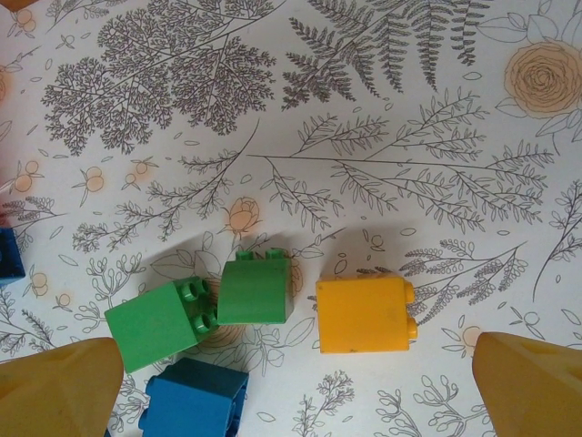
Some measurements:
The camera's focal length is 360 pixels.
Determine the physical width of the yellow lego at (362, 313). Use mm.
38 millimetres
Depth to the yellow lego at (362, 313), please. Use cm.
15.4 centimetres
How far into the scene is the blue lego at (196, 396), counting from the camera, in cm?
16.0 centimetres
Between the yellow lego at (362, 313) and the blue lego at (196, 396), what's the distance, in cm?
8.4 centimetres
